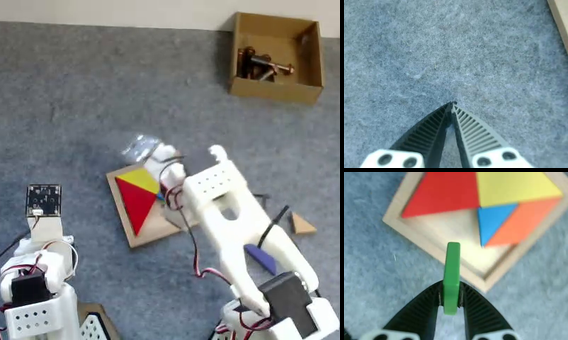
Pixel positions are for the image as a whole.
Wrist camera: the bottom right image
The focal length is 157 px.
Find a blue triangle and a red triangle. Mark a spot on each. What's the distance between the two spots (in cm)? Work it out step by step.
Blue triangle: pixel (492, 219), depth ≈ 13.6 cm
Red triangle: pixel (443, 193), depth ≈ 12.8 cm
Offset across the image ≈ 4.6 cm
Depth offset = 13.6 − 12.8 = 0.8 cm
Straight-line distance = √(offset across the image² + depth offset²) = √(4.6² + 0.8²) = 4.7 cm
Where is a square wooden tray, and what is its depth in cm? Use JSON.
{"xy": [407, 229], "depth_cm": 14.3}
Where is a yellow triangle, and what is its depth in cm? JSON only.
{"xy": [512, 186], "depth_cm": 12.6}
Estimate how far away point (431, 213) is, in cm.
13.5
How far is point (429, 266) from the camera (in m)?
0.16
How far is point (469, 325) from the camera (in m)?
0.08
